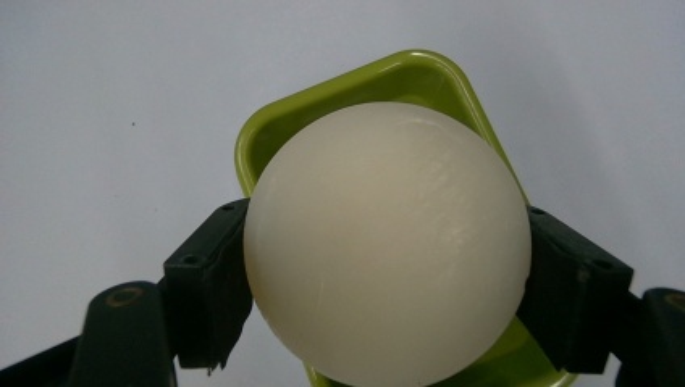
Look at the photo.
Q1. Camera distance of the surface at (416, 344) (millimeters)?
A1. approximately 72 mm

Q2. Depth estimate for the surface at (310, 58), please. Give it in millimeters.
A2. approximately 175 mm

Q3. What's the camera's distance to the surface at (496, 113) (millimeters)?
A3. approximately 163 mm

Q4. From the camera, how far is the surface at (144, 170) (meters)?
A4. approximately 0.174 m

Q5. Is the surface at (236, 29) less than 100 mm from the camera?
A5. no

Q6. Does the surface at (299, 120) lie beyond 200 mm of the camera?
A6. no

